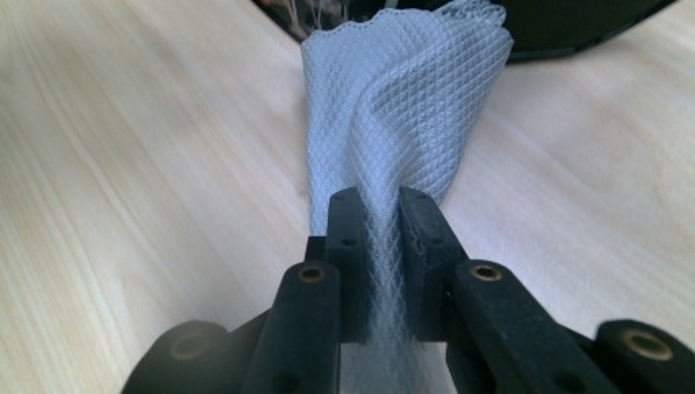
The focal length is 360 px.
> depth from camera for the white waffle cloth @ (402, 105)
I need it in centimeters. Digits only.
10.0
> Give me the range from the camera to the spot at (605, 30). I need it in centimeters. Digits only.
13.4
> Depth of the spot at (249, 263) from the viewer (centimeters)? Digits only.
14.2
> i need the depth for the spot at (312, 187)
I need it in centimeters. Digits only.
11.9
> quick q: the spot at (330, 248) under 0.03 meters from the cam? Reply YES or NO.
NO
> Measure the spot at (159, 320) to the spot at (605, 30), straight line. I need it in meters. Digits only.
0.205
